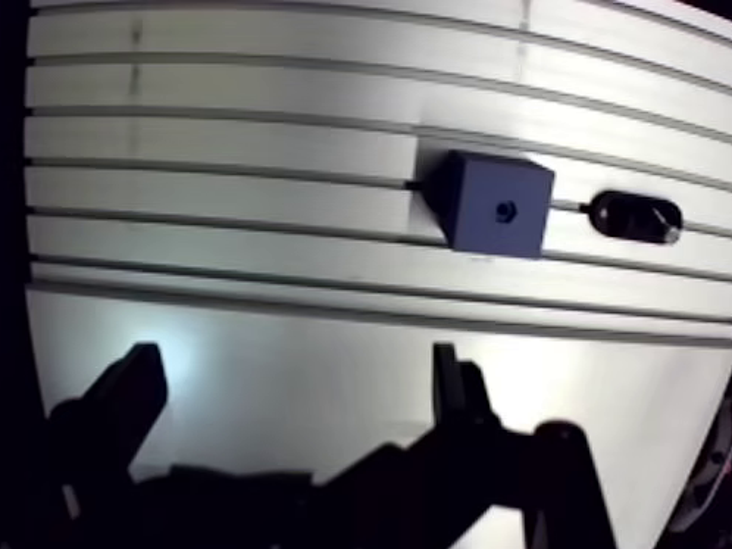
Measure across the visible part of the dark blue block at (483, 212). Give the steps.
Real size ≈ 7.7 cm
Opposite edges: (478, 253), (491, 156)
Size in the image = √((491 − 478)² + (253 − 156)²) = 98 px
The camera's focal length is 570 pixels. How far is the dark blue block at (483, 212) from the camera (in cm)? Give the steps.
Distance from the camera = focal length × real size / size in the image = 570 × 7.7 / 98 = 44.8 cm
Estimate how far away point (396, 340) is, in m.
0.536
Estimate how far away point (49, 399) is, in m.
0.535
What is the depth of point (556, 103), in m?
0.477
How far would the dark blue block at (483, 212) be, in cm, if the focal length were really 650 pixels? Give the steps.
Distance from the camera = focal length × real size / size in the image = 650 × 7.7 / 98 = 51.1 cm
